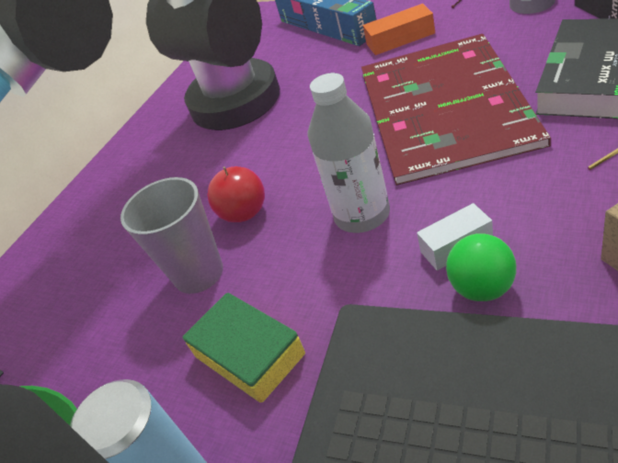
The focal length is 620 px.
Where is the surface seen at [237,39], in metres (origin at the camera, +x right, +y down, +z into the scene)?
(-0.087, -0.237, 0.763)

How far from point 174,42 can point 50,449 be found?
2.003ft

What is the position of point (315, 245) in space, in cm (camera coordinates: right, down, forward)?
(0.7, 1.4, 62.7)

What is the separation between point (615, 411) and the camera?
42.2 cm

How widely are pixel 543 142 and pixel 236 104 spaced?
1.240 feet

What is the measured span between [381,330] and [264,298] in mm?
129

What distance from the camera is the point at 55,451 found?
24.9 centimetres

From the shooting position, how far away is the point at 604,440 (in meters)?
0.409

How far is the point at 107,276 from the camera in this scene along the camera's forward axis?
675 millimetres

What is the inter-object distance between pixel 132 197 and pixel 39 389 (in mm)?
190

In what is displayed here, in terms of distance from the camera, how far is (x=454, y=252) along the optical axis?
51.0 centimetres

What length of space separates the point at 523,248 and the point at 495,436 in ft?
0.627

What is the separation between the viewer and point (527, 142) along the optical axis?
63.7cm

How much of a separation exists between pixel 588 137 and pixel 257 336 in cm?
39.7

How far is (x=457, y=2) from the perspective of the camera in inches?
35.59

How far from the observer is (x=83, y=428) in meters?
0.374

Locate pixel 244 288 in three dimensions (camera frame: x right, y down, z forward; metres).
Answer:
(-0.064, 0.056, 0.610)

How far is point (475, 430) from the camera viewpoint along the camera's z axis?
43.8cm
